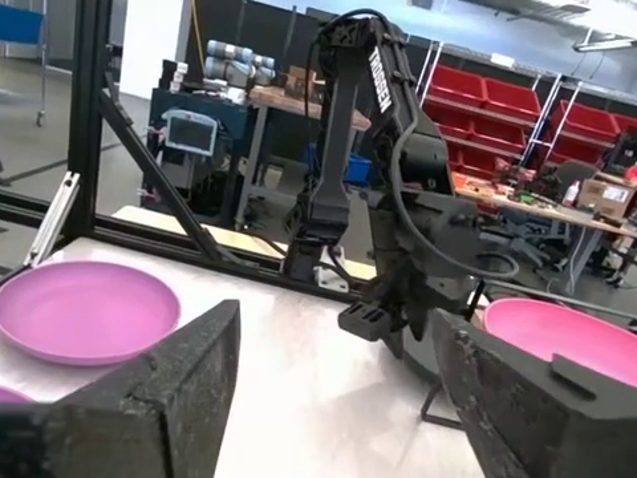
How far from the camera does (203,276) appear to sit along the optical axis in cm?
63.9

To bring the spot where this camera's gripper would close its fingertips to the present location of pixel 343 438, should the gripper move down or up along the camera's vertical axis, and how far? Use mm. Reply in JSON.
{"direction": "down", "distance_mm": 178}

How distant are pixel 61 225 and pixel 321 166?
384 mm

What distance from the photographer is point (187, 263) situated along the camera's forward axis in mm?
659

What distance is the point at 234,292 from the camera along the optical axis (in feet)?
2.031

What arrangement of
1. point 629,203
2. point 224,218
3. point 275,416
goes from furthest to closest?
point 629,203, point 224,218, point 275,416

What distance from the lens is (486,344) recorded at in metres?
0.083

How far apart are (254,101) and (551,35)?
3420mm

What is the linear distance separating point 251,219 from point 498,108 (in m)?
2.341

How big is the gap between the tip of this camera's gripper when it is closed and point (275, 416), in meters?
0.358

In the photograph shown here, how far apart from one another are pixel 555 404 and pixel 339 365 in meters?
0.484

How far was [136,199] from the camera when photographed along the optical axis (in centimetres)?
281.8

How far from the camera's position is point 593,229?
116.95 inches

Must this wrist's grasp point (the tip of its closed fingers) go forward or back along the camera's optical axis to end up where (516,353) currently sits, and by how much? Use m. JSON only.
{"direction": "back", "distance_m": 0.030}

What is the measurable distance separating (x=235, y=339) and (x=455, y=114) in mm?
4036

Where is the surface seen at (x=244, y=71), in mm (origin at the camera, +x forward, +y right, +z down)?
(2563, -448, -1011)

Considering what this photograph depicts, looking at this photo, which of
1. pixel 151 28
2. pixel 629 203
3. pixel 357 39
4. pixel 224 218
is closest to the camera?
pixel 357 39

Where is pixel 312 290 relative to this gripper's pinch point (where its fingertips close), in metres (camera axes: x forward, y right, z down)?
(0.564, -0.014, 0.061)

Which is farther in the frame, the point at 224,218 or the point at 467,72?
the point at 467,72

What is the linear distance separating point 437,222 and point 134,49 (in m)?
4.299

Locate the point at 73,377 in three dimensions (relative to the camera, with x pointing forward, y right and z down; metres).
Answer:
(0.396, -0.237, 0.134)

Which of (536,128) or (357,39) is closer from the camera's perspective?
(357,39)

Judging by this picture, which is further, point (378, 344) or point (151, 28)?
point (151, 28)

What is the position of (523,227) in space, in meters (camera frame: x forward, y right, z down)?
(3.356, 1.544, -0.085)

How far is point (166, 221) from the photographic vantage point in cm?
77.5

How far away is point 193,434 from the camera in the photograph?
70mm

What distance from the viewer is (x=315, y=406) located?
0.454m
